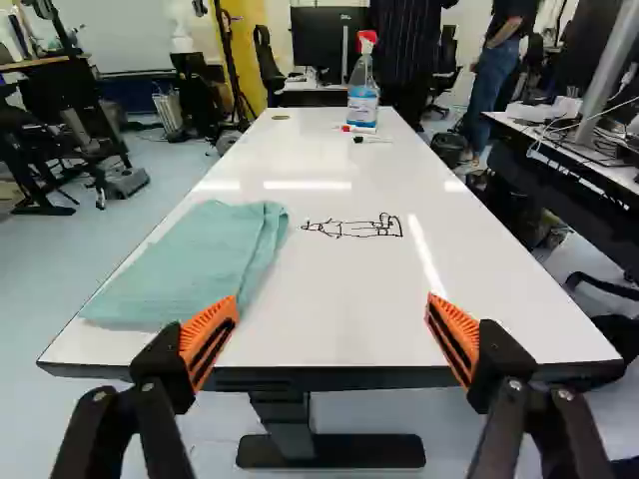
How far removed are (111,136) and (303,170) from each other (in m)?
2.180

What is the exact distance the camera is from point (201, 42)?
388.9 centimetres

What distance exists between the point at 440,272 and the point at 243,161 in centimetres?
51.2

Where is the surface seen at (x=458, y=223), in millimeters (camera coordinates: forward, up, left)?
(385, 42, -210)

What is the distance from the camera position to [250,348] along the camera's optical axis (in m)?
0.222

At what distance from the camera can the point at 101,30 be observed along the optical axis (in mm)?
3453

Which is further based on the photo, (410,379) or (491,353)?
(410,379)

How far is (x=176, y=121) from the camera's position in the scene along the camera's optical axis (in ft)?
10.538

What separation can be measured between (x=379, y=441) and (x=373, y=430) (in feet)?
0.157

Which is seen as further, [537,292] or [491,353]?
[537,292]

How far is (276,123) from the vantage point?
85.3 centimetres

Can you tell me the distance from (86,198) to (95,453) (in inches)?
114.97

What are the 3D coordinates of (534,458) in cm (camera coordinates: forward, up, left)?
(71.9, -66.2, -64.8)

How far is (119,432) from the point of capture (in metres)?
0.103

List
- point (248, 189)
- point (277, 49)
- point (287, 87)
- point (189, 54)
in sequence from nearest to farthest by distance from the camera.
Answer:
point (248, 189) < point (287, 87) < point (189, 54) < point (277, 49)

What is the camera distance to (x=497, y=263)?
0.307 metres

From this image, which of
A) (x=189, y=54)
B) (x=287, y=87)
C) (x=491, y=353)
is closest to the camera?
(x=491, y=353)

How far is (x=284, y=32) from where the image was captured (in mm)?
3990

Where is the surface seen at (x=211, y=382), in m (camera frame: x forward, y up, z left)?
(0.233, -0.132, 0.116)

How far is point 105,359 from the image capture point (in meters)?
0.205

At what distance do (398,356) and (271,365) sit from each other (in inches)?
4.56

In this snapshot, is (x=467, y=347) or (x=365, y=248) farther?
(x=365, y=248)

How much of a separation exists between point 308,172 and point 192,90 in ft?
10.654
